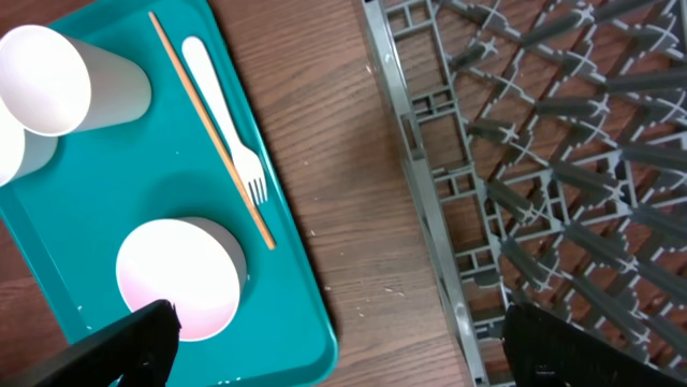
(1) Is the statement 'the cup is to the left of the gripper, as the camera sees it' false or true?
A. false B. true
Solution: B
(2) If the image were mistakenly rotated a full 360 degrees, which side of centre would the teal tray at (134, 172) land on, left or right?
A. right B. left
Solution: B
(3) Pulling the cup to centre it in the picture: is the trailing edge its right or left side?
A. right B. left
Solution: B
